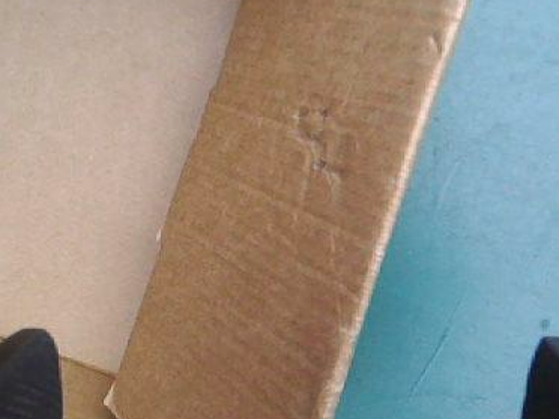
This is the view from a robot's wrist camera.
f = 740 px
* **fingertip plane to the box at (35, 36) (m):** 0.196
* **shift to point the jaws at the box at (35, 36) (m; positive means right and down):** (-0.102, -0.025)
